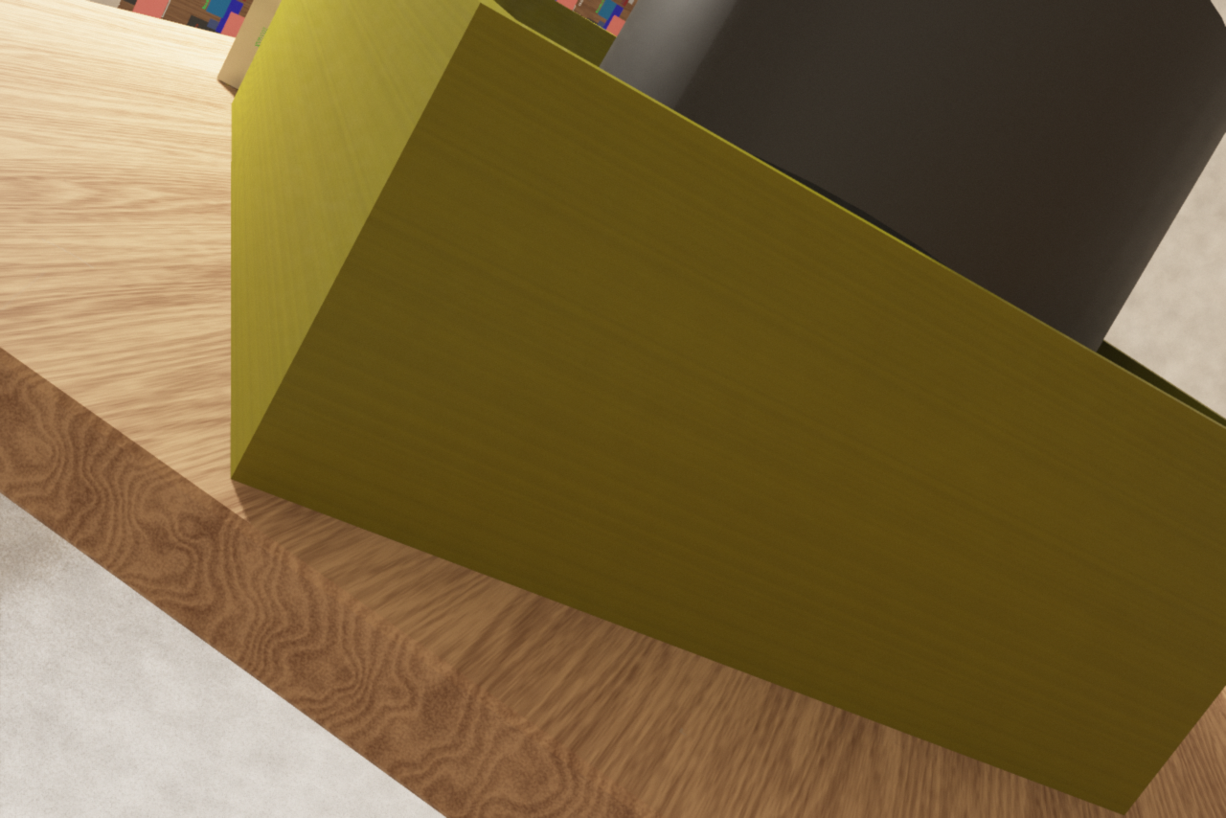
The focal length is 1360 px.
<question>Tell me the distance between the camera and the spot at pixel (671, 681). Use inches.</question>
<answer>Somewhere near 13.4 inches.</answer>
<question>Camera distance of the spot at pixel (774, 428)? Use inches.</question>
<answer>The camera is 13.4 inches from the spot at pixel (774, 428).</answer>
<question>For this image, is the spot at pixel (631, 434) less than 20 inches away from the camera? (yes/no)</question>
<answer>yes</answer>
<question>Compare the depth of the spot at pixel (796, 474) and the spot at pixel (338, 723). Which is farther?</question>
<answer>The spot at pixel (796, 474) is farther.</answer>
